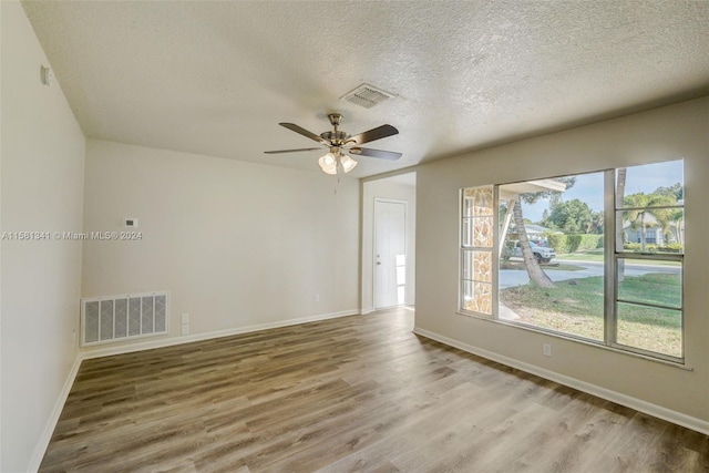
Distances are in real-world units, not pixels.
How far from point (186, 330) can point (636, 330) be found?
16.2 feet

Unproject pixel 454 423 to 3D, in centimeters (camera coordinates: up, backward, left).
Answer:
(-146, -242, -78)

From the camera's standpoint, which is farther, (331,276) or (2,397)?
(331,276)

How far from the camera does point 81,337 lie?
351 cm

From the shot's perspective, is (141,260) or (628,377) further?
(141,260)

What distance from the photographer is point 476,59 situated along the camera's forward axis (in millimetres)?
1918

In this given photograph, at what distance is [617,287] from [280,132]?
355 cm

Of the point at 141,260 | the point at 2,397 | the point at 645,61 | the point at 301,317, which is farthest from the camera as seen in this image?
the point at 301,317

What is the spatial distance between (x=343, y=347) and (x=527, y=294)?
2.30 meters

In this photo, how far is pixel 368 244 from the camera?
5.87 meters

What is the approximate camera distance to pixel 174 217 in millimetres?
4059

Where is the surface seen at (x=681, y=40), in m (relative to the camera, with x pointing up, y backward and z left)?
(1.08, -1.71, -1.81)

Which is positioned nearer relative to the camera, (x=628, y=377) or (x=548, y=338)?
(x=628, y=377)

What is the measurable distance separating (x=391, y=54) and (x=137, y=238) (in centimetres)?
368

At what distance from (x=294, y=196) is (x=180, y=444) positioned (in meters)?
3.60

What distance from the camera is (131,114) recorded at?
2855mm

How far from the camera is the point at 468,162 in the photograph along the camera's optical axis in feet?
13.1

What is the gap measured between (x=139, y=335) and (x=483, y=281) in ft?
14.2

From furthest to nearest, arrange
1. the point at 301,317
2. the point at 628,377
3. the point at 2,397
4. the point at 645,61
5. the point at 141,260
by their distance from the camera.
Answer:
the point at 301,317, the point at 141,260, the point at 628,377, the point at 645,61, the point at 2,397

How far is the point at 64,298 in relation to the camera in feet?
8.90

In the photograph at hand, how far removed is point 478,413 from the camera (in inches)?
101

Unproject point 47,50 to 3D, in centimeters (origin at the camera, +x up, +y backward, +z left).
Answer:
(112, -187, 185)

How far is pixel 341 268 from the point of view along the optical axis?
5.62m
